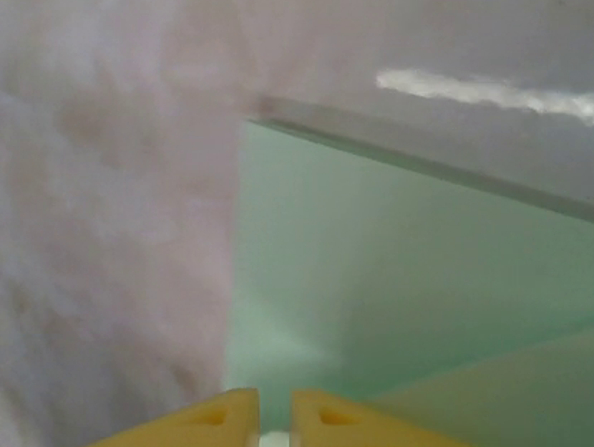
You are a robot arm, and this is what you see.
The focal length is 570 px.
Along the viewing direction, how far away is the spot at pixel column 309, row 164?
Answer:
Somewhere near 10.5cm.
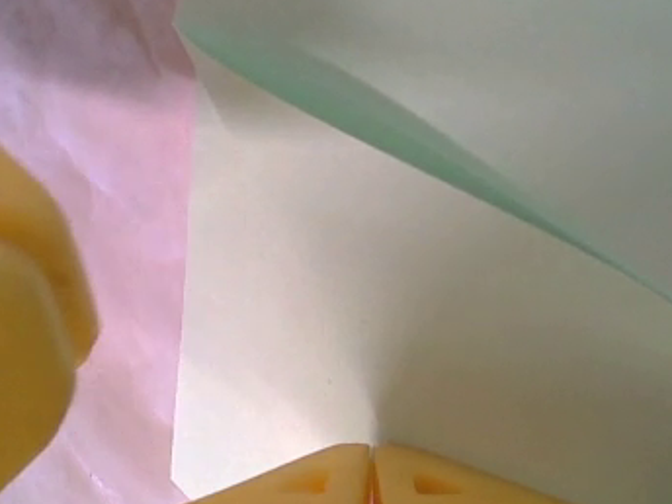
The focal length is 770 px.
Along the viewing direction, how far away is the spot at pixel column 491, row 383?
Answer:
Somewhere near 7.7cm.
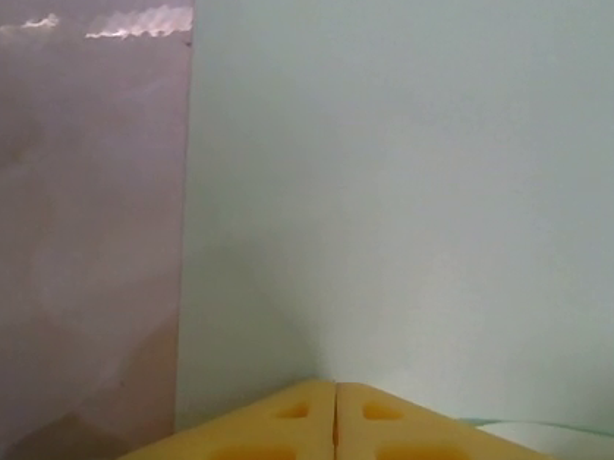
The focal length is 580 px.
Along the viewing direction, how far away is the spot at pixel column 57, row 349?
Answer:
Somewhere near 6.9cm.
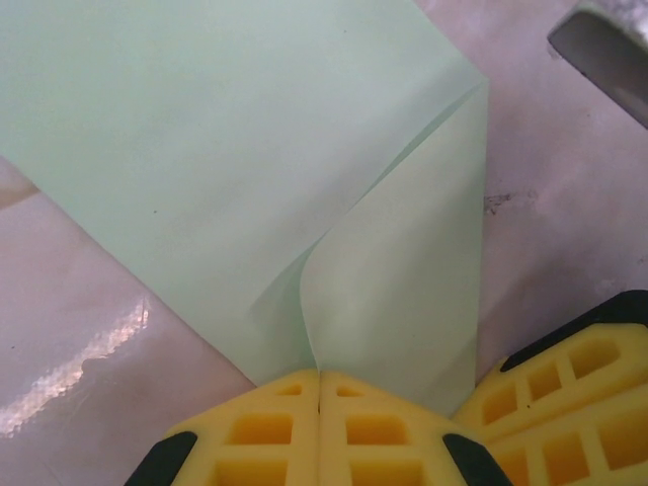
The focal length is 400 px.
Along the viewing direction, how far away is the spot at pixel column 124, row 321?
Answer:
Somewhere near 8.4cm.
